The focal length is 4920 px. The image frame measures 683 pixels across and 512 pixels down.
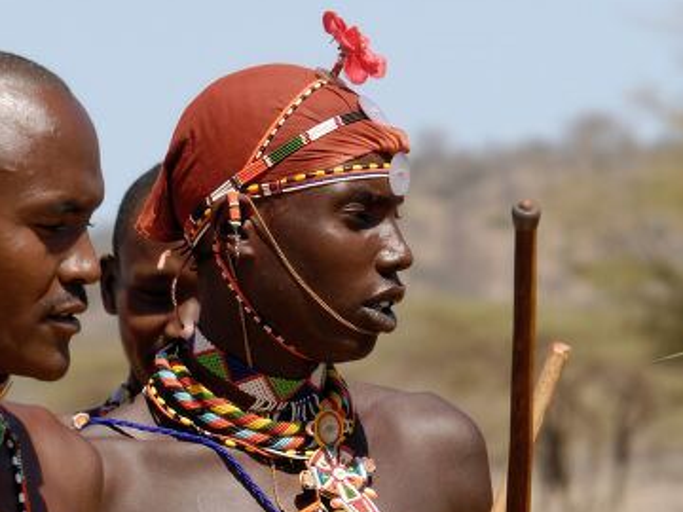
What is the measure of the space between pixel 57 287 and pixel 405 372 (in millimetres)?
56137

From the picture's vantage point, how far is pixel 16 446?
23.6ft

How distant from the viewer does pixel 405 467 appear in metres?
8.87

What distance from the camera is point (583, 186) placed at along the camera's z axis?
71473 mm

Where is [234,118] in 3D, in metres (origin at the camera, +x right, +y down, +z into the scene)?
(-0.19, -0.25, 8.95)

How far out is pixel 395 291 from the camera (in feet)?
28.1

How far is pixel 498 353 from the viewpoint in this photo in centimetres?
6231

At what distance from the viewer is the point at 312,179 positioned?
8.73m

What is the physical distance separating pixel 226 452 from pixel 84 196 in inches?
74.0

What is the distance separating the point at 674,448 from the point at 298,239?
64.2 m

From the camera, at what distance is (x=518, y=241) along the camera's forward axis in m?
6.26

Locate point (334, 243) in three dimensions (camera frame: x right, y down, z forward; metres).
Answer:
(-0.01, -0.02, 8.62)

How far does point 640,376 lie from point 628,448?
147 centimetres

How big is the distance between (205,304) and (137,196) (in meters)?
3.83

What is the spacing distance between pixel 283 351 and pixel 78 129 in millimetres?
1891

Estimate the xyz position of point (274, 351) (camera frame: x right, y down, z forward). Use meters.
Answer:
(-0.12, 0.17, 8.83)

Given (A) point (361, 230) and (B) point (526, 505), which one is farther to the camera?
(A) point (361, 230)

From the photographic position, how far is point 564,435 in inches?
2380

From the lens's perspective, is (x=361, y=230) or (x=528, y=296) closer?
(x=528, y=296)

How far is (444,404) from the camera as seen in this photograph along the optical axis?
9103mm

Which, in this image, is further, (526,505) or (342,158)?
(342,158)
